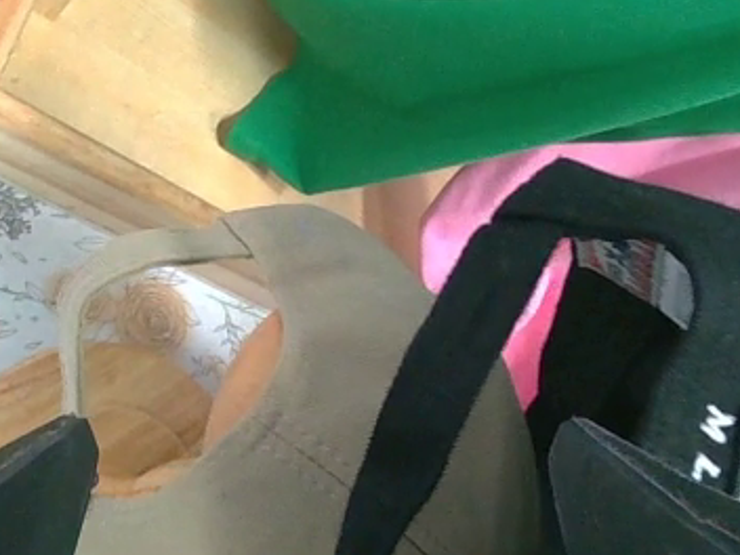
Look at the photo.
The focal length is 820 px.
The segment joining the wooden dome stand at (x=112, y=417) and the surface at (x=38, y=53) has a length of 193 mm.
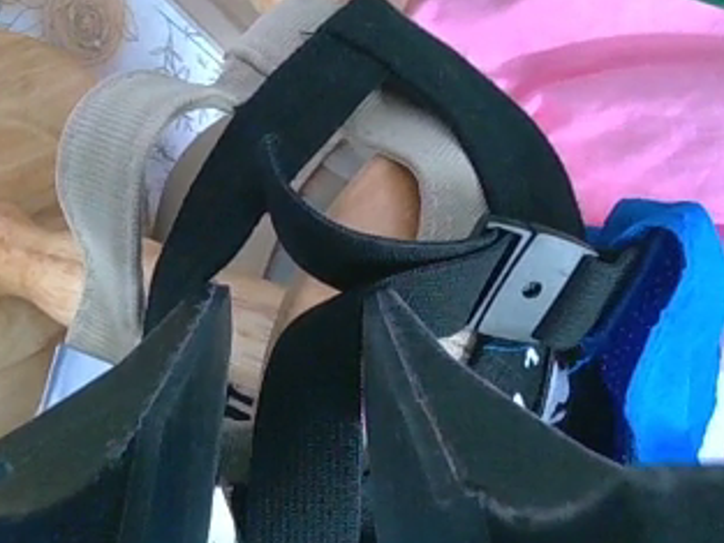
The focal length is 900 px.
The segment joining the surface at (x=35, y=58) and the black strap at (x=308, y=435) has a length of 219 mm.
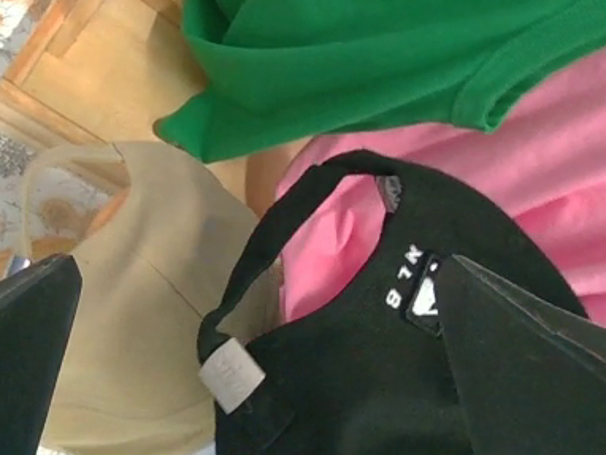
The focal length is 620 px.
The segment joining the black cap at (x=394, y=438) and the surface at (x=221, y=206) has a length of 175 mm.
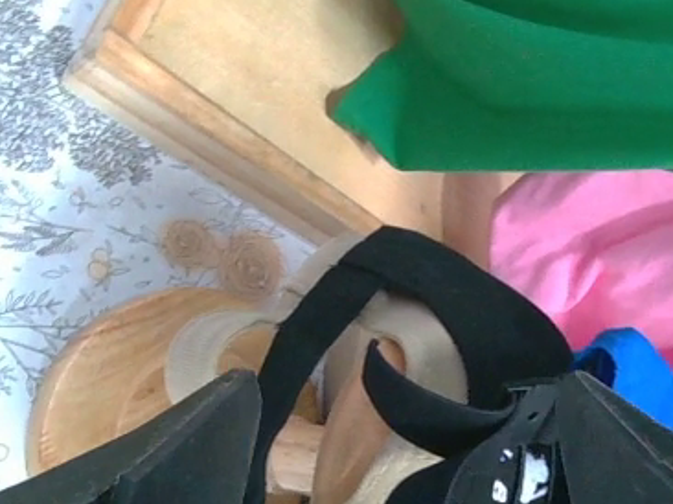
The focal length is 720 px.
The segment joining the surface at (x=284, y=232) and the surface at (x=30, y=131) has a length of 149 mm.
